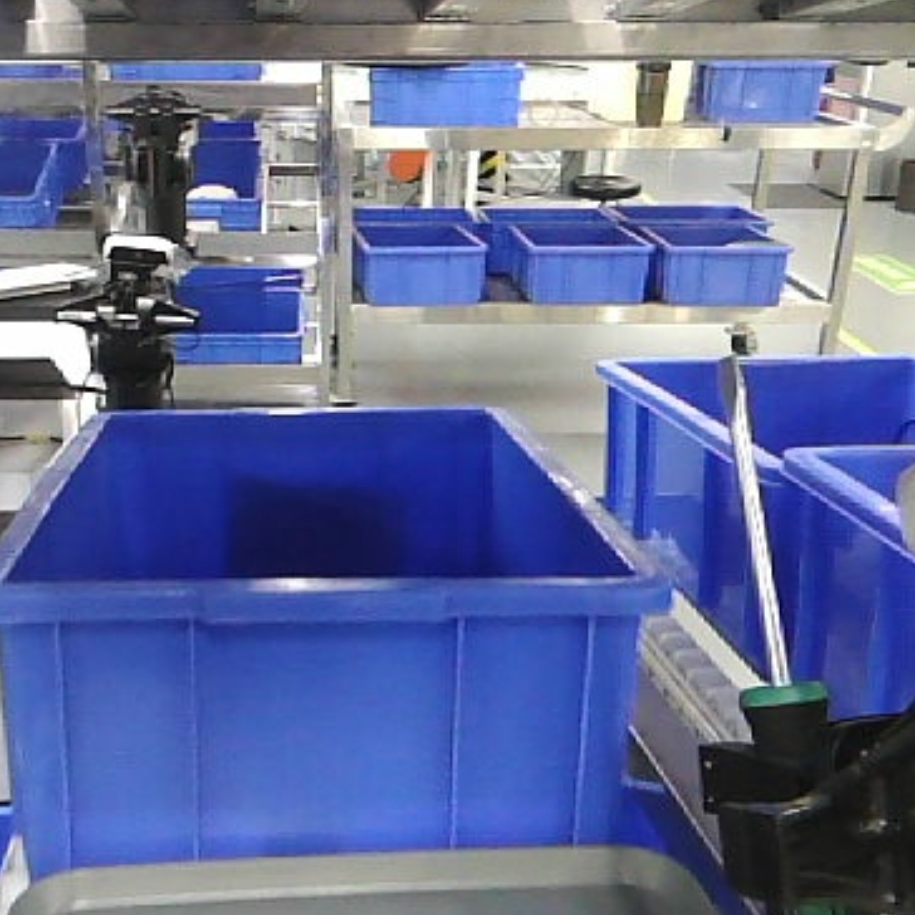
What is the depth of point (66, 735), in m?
0.639
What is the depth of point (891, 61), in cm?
112.7
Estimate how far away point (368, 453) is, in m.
1.063
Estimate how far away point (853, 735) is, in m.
0.308
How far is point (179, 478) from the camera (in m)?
1.056
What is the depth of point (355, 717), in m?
0.648
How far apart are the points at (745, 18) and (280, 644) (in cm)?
84.4
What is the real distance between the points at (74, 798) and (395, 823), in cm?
17.1
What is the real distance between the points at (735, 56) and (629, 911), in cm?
82.7
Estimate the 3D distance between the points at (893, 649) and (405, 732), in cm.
30.4
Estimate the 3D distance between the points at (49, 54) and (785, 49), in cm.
66.3
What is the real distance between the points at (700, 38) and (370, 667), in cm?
78.8
